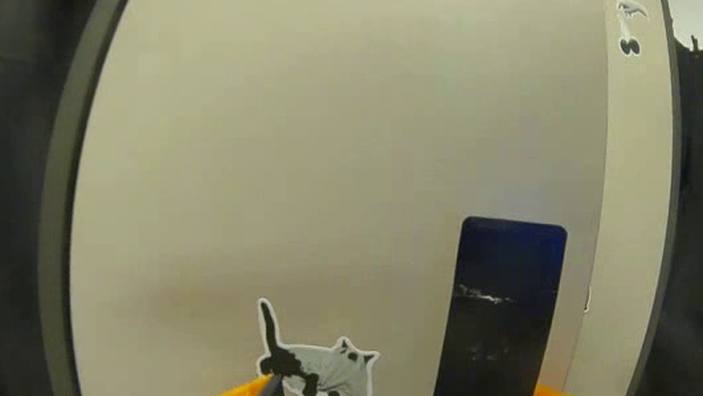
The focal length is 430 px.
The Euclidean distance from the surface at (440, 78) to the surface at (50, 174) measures 19.5 cm.
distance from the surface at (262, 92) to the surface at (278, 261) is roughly 7.6 cm
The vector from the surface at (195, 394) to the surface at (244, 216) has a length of 9.4 cm.
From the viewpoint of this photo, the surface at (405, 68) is 14.9 cm away.
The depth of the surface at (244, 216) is 15.9 cm.
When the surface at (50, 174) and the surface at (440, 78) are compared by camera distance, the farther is the surface at (50, 174).
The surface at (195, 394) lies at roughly 15.9 cm from the camera.
